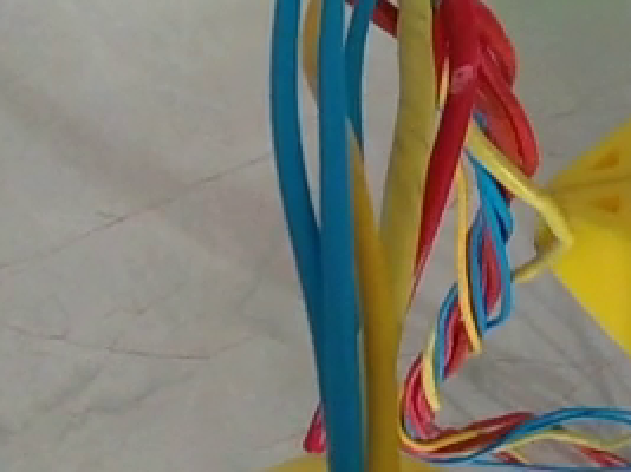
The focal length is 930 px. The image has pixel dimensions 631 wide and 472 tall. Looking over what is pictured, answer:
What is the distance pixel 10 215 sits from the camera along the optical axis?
0.275m

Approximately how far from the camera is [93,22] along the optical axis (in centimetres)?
29.7

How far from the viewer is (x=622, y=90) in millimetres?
390

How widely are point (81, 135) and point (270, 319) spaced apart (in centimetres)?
8.3

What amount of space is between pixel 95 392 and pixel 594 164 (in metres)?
0.166

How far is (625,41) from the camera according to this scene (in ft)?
1.302

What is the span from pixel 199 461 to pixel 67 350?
0.169 ft

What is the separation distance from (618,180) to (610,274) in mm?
18

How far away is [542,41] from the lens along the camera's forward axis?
0.376 m

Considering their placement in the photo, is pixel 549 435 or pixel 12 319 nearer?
pixel 12 319

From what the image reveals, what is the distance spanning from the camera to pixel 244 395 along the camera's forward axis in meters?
0.295

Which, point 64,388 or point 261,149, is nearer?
point 64,388

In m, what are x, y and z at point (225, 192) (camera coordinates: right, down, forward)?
(-0.029, -0.015, 0.305)

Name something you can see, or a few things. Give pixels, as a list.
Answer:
- cables [454, 116]

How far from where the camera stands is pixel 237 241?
304 millimetres

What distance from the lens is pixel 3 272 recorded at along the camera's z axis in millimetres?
272

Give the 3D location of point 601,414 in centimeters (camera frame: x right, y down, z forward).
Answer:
(10.6, 6.5, 34.7)

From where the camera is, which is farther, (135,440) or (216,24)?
(216,24)
